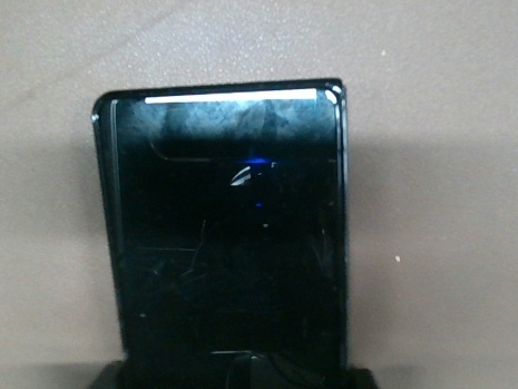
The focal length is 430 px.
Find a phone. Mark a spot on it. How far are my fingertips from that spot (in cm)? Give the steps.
Where the fingertips would meet: pixel (240, 382), depth ≈ 16.4 cm
Phone: pixel (223, 178), depth ≈ 12.0 cm
Ahead = object depth − fingertip depth = 12.0 − 16.4 = -4.4 cm
Right of the fingertips ≈ -0.2 cm
Down from the fingertips ≈ -7.3 cm
Distance = √(ahead² + right² + down²) = √((-4.4)² + (-0.2)² + (-7.3)²) = 8.5 cm
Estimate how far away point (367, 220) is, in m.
0.14
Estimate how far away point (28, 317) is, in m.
0.14
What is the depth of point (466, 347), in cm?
14.7
